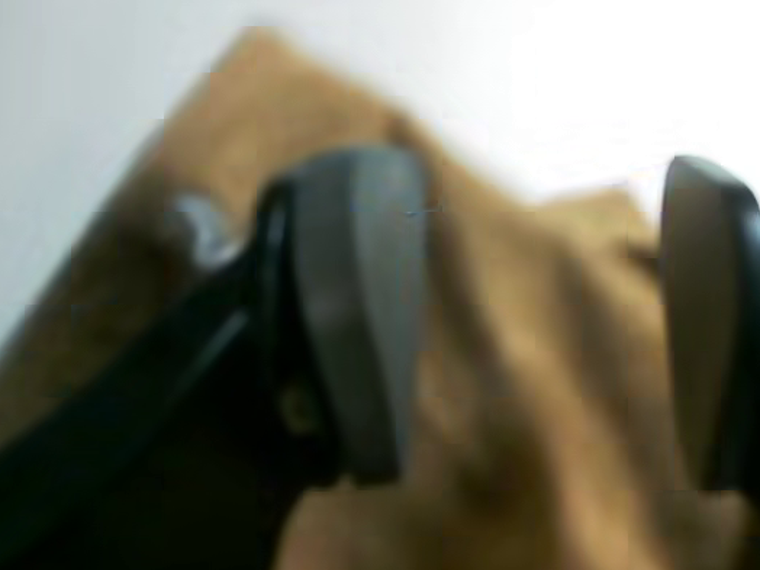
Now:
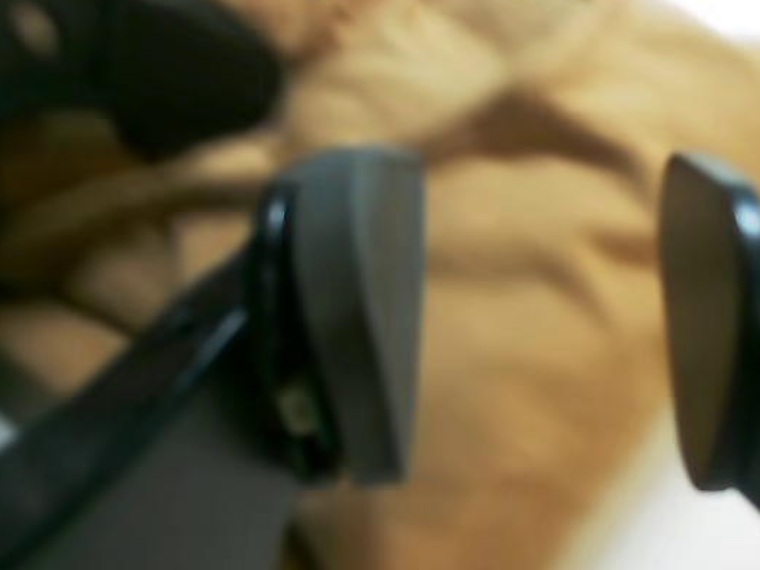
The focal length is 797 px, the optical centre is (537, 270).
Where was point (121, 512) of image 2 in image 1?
on the gripper
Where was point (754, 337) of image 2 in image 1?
on the gripper
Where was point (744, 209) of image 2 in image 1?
on the gripper
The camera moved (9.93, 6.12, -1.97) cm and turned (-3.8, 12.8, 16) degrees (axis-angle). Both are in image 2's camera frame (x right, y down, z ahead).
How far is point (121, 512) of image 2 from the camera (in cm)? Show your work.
Same point in image 1: it moves with the camera, so can't triangulate
Estimated depth ~ 6.2 cm
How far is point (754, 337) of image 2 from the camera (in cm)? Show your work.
Same point in image 1: it moves with the camera, so can't triangulate
Estimated depth ~ 8.3 cm
